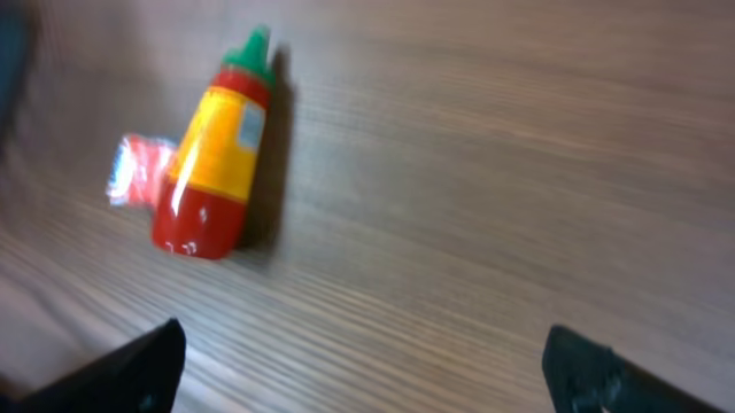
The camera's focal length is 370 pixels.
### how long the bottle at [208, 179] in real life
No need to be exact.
It comes to about 157 mm.

